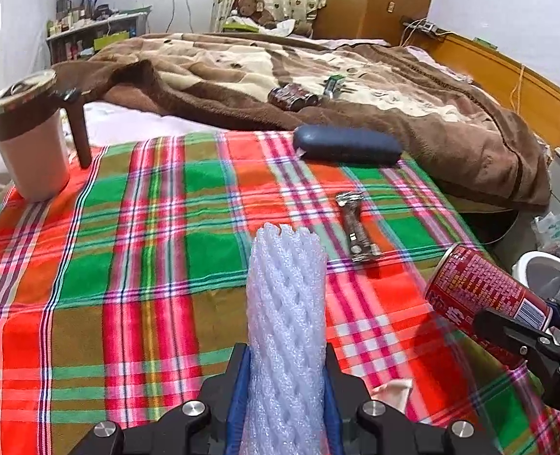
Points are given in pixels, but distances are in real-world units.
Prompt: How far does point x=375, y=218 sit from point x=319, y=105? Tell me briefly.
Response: 51.8 cm

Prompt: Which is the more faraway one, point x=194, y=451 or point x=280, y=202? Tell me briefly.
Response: It's point x=280, y=202.

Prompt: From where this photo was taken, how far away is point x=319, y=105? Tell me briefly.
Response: It's about 70.6 cm away.

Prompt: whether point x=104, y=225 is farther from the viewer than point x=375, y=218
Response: No

